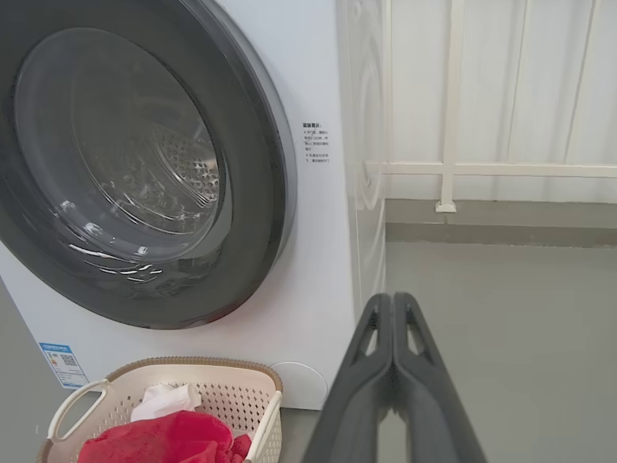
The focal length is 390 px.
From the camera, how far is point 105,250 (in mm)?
638

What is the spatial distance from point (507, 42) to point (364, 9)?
0.909m

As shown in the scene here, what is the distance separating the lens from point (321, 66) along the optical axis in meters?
0.443

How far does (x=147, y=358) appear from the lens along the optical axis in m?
0.700

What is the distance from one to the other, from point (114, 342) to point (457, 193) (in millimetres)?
1228

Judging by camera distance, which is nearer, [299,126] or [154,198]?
[299,126]

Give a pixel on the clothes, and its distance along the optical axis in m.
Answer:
[151, 450], 0.504 m

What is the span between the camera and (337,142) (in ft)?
1.535

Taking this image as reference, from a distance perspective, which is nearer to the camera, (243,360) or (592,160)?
(243,360)

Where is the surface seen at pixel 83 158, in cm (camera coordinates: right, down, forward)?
(-32.3, -10.3, 63.6)

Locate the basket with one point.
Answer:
[254,447]

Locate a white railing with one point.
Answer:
(585, 171)

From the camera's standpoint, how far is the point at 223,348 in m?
0.645

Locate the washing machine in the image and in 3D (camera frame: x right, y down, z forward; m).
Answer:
(317, 219), at (0.011, -0.015, 0.513)

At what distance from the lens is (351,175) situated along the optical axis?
51.3 centimetres

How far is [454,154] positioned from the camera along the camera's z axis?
1.310m

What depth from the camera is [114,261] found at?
63.5 centimetres

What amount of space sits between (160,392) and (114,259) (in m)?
0.217

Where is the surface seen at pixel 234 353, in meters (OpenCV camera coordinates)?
(-0.121, 0.200, 0.644)

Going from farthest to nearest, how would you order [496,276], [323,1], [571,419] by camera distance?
[496,276]
[571,419]
[323,1]

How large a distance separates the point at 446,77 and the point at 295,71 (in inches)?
40.41
